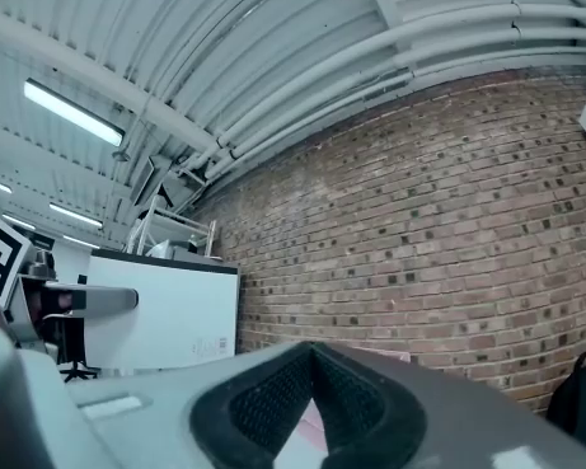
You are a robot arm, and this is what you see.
| the spot at pixel (317, 299) depth | 97.5 centimetres. |
| range to the spot at pixel (298, 254) | 115.8 centimetres. |
| range to the spot at pixel (420, 94) | 98.8 centimetres. |
